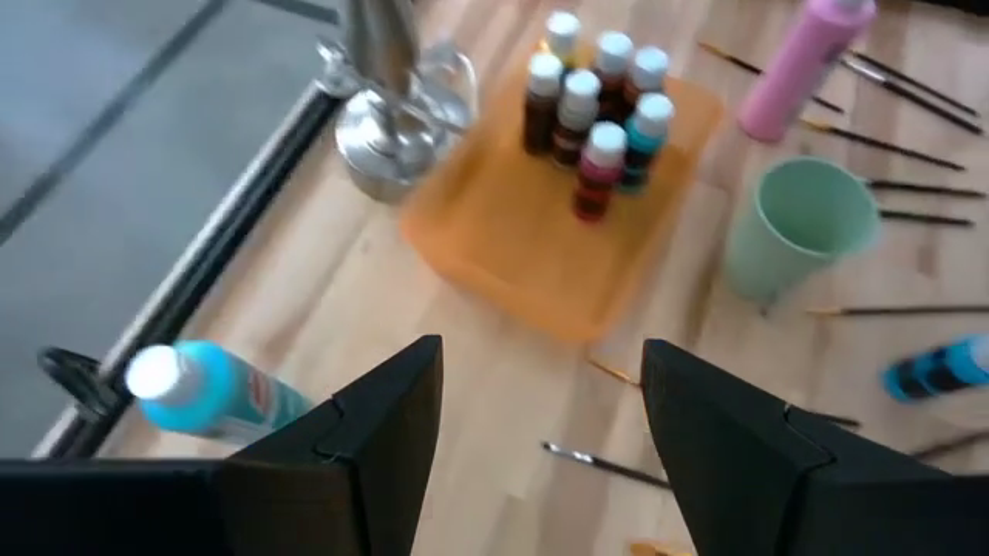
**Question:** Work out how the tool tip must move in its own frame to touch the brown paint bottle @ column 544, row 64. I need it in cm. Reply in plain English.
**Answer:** Using the gripper's own axes, the move from the fingertips to the brown paint bottle @ column 544, row 64 is 2.7 cm right, 8.4 cm up and 35.2 cm forward.

